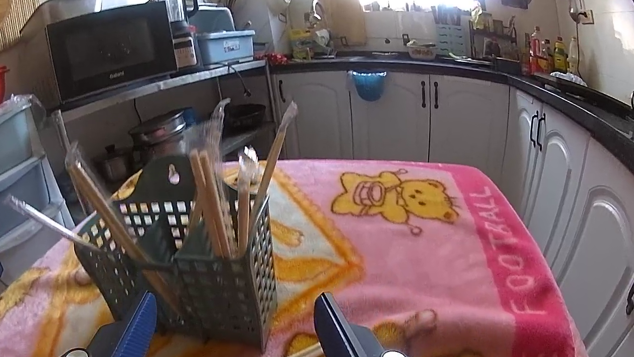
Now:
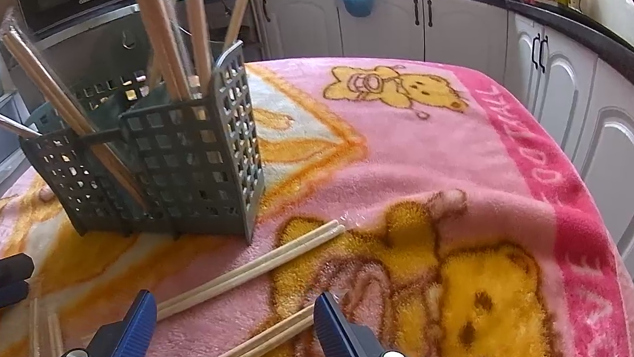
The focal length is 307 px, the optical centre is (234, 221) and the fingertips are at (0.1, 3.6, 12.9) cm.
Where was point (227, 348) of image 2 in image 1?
out of view
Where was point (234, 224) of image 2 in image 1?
[252, 337]
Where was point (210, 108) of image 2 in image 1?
[244, 264]
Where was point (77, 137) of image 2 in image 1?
[131, 261]
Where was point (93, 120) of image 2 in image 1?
[143, 246]
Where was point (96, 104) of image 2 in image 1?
[142, 227]
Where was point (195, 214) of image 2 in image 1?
[222, 327]
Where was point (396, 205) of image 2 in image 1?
[379, 326]
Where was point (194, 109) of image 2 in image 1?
[232, 264]
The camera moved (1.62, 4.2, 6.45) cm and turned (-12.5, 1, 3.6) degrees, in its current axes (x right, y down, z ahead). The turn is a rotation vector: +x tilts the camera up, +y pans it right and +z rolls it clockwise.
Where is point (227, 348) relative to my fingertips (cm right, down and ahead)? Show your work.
Same point in image 1: out of view, so can't triangulate
Depth ≈ 15.8 cm
Right of the camera ≈ -0.4 cm
Down from the camera ≈ 6.9 cm
Offset = (right, down, depth) - fingertips = (-0.4, 6.9, 15.8) - (0.1, 3.6, 12.9) = (-0.5, 3.3, 2.9) cm
If I closed now, would that point be between the fingertips? no
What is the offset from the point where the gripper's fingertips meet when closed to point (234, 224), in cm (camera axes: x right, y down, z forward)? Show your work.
Same point in image 1: (252, 337)
Lens distortion: too large to triangulate
Depth ≈ 21.0 cm
Right of the camera = (x - centre x) * depth / focal length = (234 - 234) * 21.0 / 307 = 0.0 cm
Down from the camera = (y - centre y) * depth / focal length = (224 - 221) * 21.0 / 307 = 0.2 cm
Offset = (right, down, depth) - fingertips = (0.0, 0.2, 21.0) - (0.1, 3.6, 12.9) = (-0.1, -3.4, 8.1) cm
If I closed now, would that point be between the fingertips? no
